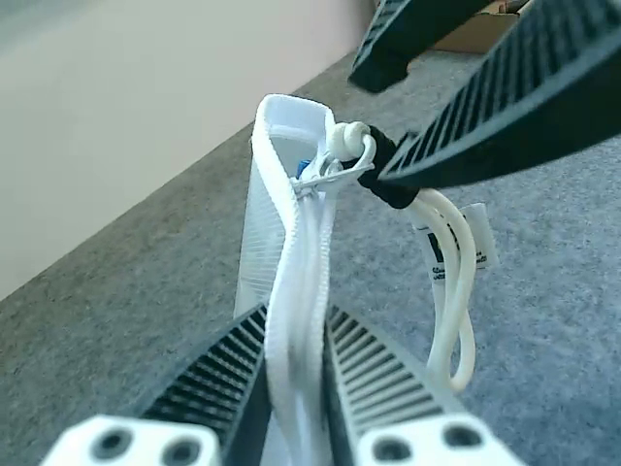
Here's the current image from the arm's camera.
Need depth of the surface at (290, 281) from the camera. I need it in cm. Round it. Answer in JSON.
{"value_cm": 12}
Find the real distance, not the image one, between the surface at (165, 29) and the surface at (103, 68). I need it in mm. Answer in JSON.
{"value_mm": 87}
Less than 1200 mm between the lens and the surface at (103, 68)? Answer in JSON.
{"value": true}
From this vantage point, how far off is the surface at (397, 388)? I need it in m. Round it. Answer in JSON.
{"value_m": 0.09}
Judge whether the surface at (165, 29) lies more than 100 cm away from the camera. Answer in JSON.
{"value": false}
